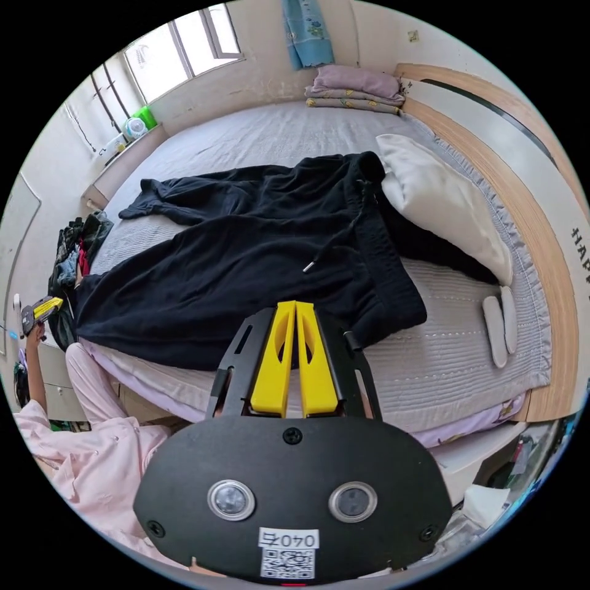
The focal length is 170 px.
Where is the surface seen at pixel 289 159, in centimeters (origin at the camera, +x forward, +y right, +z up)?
(47.6, -2.5, 49.3)

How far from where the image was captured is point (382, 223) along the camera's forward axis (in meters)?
0.26

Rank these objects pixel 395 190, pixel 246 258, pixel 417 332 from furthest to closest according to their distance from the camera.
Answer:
pixel 246 258
pixel 417 332
pixel 395 190

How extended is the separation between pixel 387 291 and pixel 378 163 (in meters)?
0.29

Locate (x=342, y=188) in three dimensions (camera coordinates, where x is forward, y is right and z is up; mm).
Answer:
(312, 99, 242)

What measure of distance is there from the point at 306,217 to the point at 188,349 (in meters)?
0.35

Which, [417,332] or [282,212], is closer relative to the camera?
[417,332]

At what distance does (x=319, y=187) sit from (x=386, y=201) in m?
0.17

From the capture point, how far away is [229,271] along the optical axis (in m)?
0.31

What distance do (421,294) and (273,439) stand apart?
0.34 meters

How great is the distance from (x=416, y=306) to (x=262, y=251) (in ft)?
0.92

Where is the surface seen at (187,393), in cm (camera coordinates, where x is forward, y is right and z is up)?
(26.6, -21.0, -17.7)

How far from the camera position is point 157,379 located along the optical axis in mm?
278

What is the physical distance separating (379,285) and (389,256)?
0.172ft

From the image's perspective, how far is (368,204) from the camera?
0.870 ft

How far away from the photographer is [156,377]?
0.917ft

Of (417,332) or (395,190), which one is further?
(417,332)

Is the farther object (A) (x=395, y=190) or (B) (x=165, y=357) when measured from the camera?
(B) (x=165, y=357)

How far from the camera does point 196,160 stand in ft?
2.02

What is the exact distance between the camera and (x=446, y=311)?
25.3 centimetres

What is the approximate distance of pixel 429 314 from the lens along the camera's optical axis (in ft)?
0.84

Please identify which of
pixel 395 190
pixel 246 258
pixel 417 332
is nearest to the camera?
pixel 395 190

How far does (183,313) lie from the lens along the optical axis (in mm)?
295
